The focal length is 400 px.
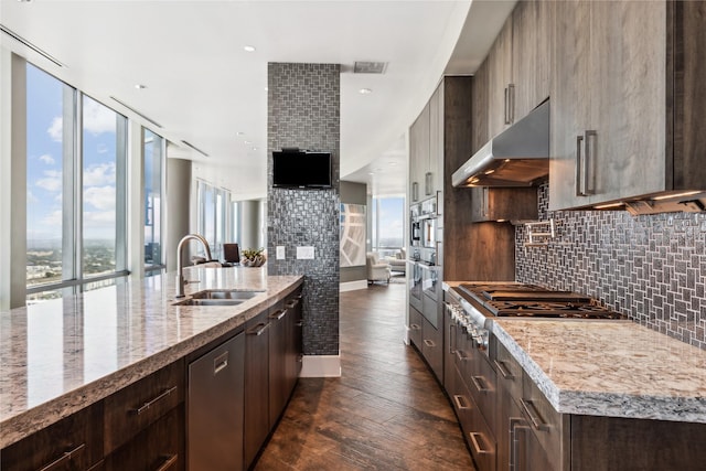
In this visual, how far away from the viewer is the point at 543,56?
1799 mm

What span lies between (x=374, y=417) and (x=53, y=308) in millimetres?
2042

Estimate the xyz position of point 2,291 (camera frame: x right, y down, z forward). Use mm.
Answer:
(-3162, 508, 3621)

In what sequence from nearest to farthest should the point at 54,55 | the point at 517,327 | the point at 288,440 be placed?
1. the point at 517,327
2. the point at 288,440
3. the point at 54,55

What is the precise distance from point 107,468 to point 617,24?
73.5 inches

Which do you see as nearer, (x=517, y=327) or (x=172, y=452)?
(x=172, y=452)

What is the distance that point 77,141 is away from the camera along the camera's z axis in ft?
15.9

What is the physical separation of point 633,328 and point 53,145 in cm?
547

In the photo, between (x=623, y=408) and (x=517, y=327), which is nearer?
(x=623, y=408)

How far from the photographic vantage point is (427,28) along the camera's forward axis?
304cm

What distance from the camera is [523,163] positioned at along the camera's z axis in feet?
6.72

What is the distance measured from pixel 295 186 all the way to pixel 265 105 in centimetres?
208

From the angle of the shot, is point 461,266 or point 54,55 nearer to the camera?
point 461,266

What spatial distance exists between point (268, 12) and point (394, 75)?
152 centimetres

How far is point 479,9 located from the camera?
7.39 ft

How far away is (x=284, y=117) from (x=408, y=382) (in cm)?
260

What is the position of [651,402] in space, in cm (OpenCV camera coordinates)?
(67, 37, 89)

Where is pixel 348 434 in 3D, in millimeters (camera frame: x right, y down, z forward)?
(-32, 1280, 2586)

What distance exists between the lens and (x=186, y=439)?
4.55 ft

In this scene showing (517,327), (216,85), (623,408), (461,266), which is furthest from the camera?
(216,85)

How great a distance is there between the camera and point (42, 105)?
4.26m

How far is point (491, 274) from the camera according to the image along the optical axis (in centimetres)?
314

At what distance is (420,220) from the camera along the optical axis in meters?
4.02
